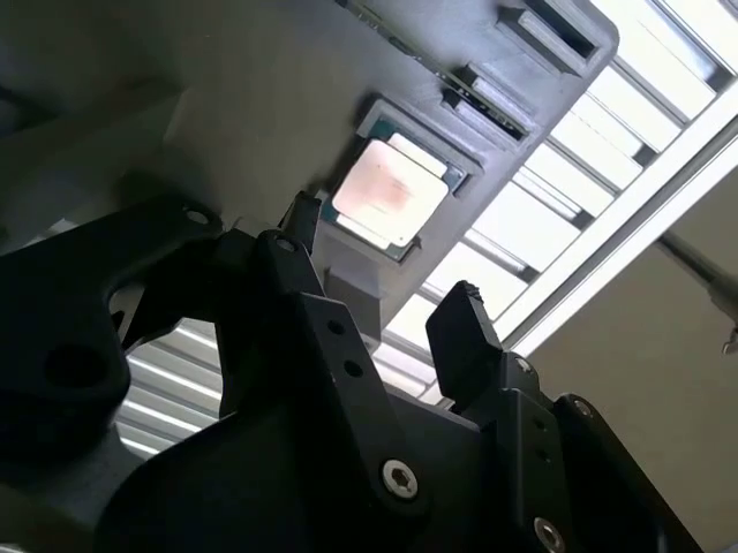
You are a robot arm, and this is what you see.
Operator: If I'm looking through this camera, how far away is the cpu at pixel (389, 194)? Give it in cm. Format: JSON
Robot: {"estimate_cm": 20.2}
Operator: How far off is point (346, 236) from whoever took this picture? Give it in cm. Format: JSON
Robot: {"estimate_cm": 21.7}
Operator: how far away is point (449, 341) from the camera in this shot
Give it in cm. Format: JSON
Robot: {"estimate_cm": 14.1}
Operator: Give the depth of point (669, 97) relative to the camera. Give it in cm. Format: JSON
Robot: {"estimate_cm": 20.3}
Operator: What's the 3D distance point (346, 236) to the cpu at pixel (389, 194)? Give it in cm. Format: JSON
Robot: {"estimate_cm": 3.0}
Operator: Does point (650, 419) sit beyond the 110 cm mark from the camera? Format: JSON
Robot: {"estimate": true}
